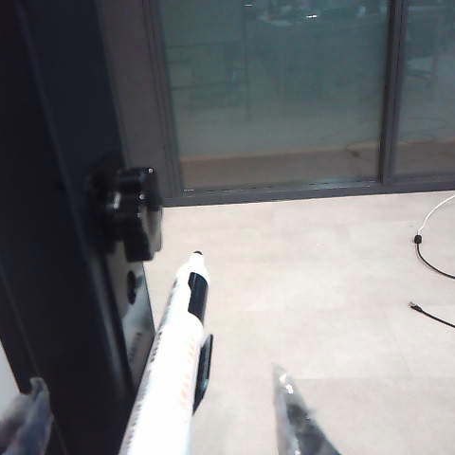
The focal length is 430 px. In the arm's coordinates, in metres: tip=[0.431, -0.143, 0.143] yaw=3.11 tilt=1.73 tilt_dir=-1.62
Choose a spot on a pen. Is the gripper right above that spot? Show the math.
Pen: at (172, 365)
Spot straight below the gripper: (165, 423)
Error right in the picture ≈ 0.000 m
Error up in the picture ≈ 0.019 m
Picture right, in the arm's axes = (cos(yaw), sin(yaw)) = (cos(3.11), sin(3.11)) = (-1.000, 0.032)
Picture up, in the arm's axes = (-sin(yaw), cos(yaw)) = (-0.032, -1.000)
Move = error right × picture right + error up × picture up = 0.000 × (-1.000, 0.032) + 0.019 × (-0.032, -1.000) = (-0.001, -0.019) m
New position = tip + move = (0.431, -0.143) + (-0.001, -0.019) = (0.430, -0.162) m
Distance to move = √((-0.001)² + (-0.019)²) = 0.019 m
Lined up (within 0.02 m)? 0.019 < 0.02, so yes
